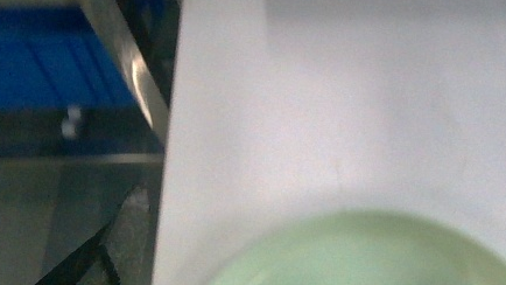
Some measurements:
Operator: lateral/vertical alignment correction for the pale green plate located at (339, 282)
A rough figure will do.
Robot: right: 1 centimetre; down: 11 centimetres
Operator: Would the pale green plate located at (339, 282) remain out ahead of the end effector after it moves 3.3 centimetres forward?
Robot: yes
